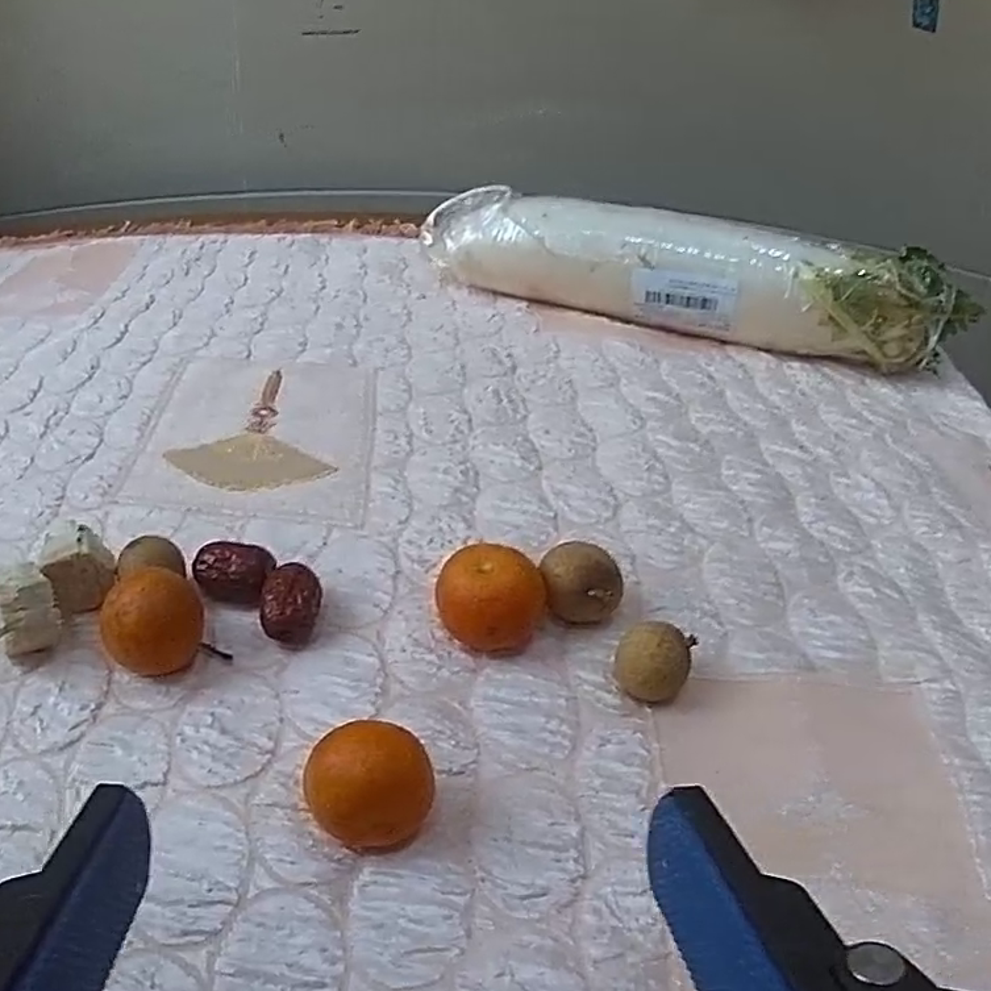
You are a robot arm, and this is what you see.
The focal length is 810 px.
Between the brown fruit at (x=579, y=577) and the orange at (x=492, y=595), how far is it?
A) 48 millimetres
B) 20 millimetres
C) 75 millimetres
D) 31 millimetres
D
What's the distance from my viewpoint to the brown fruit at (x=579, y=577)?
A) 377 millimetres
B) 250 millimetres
B
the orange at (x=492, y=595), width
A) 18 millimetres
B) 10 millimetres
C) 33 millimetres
C
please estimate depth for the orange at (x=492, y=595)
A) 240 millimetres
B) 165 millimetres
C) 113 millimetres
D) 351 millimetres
A
